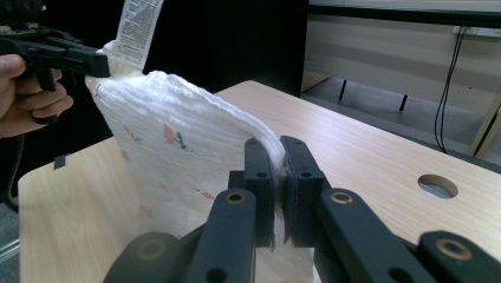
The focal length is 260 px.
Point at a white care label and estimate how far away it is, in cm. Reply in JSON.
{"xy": [138, 20], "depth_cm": 23.5}
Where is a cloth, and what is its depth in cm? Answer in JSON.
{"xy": [181, 132], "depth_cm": 16.6}
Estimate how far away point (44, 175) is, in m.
0.508
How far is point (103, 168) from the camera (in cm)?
50.5
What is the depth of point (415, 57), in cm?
132.6
